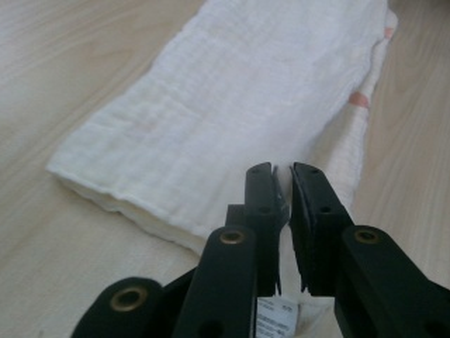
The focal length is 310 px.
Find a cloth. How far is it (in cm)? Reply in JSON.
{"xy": [241, 102], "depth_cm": 18.5}
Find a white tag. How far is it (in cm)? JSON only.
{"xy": [276, 310], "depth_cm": 10.7}
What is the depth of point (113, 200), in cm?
14.0
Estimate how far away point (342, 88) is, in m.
0.199
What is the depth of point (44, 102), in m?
0.159
